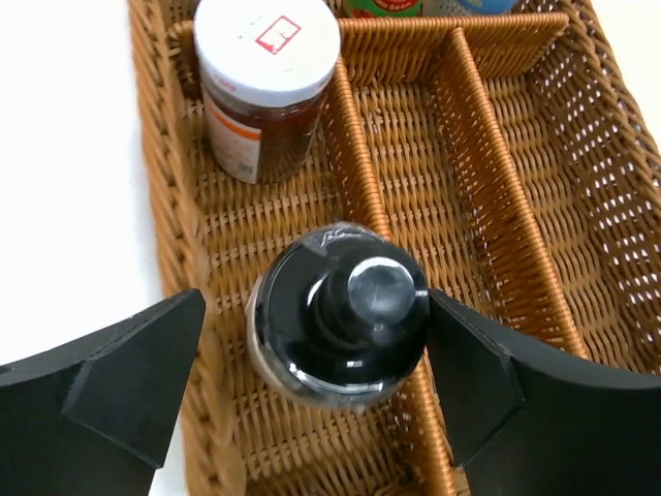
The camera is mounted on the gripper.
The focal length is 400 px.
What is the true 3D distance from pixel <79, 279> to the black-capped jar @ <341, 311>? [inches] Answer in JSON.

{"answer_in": 7.4}

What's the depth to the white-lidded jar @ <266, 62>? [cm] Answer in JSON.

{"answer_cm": 16.5}

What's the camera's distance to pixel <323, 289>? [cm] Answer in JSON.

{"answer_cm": 10.6}

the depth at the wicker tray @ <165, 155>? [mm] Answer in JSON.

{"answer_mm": 192}

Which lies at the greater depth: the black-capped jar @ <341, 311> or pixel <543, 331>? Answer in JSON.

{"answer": "pixel <543, 331>"}

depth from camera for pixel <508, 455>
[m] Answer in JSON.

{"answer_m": 0.079}

